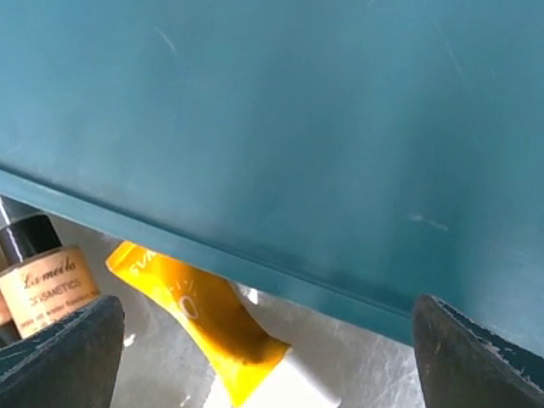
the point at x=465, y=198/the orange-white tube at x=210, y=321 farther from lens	The orange-white tube at x=210, y=321
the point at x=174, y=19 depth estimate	18 centimetres
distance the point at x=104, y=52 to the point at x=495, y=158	13 centimetres
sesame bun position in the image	Can't see any sesame bun
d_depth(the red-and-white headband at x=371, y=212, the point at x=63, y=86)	Red-and-white headband not found
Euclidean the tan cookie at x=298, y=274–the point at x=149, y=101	Not found
